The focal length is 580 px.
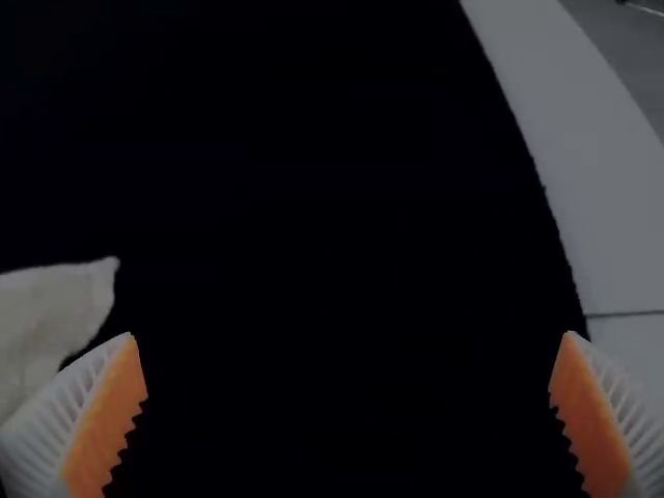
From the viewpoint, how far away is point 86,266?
0.338 m

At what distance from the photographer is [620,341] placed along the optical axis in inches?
14.19

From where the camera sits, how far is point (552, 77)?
55.7 cm

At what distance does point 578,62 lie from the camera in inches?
23.17

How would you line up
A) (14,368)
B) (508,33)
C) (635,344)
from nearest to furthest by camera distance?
(14,368), (635,344), (508,33)

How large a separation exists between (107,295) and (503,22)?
554mm

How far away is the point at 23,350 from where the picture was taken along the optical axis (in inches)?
11.64

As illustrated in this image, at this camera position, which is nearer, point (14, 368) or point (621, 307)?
point (14, 368)

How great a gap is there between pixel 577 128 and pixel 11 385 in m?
0.524

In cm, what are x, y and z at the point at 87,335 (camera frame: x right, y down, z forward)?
(-14.9, 4.5, 30.7)

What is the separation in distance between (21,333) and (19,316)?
13 millimetres

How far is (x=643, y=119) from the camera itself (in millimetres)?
535

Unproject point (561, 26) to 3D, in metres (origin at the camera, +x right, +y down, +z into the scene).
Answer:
(0.294, -0.309, 0.647)

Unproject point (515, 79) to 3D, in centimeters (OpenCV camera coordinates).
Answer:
(18.2, -18.7, 54.3)

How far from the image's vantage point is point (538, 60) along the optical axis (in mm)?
576

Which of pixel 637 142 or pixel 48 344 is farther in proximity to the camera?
pixel 637 142

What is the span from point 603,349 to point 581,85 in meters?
0.335

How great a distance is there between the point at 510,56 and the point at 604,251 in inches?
10.71

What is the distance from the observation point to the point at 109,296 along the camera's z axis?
0.326 m

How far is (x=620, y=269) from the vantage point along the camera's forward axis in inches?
15.79

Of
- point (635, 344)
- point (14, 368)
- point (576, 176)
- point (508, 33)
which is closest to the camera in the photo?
point (14, 368)

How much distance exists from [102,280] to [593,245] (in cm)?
35.9
